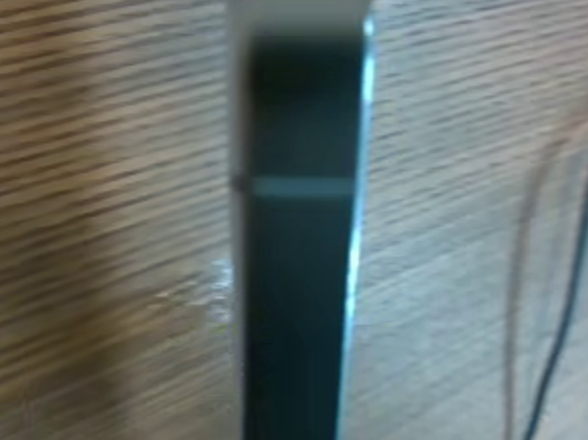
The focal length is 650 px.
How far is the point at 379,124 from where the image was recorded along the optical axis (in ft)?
0.529

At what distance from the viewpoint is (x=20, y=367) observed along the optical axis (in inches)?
4.92

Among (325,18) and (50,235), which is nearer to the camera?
(325,18)

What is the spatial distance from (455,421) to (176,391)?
13.1cm

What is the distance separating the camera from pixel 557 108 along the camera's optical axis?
8.09 inches

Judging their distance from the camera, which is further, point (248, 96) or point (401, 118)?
point (401, 118)

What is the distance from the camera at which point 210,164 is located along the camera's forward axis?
0.447ft

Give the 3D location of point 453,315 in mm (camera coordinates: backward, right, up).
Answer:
(-213, 53, -32)

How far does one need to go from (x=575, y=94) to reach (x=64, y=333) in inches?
6.63

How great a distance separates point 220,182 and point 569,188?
14.1 centimetres

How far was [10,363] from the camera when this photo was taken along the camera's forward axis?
0.406 feet

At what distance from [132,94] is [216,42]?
0.020 m

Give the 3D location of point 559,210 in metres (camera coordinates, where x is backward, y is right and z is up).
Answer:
(-0.229, 0.093, 0.003)

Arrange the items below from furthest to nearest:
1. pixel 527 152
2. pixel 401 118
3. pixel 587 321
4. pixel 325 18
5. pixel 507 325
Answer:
pixel 587 321
pixel 507 325
pixel 527 152
pixel 401 118
pixel 325 18

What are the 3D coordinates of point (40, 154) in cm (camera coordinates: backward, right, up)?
(-11.4, -4.5, 1.1)

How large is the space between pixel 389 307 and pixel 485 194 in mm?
46

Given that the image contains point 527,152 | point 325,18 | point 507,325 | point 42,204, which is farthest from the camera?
point 507,325

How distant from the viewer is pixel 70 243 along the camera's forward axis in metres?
0.123

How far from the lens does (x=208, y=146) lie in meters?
0.134

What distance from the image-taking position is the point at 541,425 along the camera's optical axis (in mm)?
292

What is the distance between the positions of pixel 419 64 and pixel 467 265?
73 mm

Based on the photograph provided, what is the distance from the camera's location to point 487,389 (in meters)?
0.247
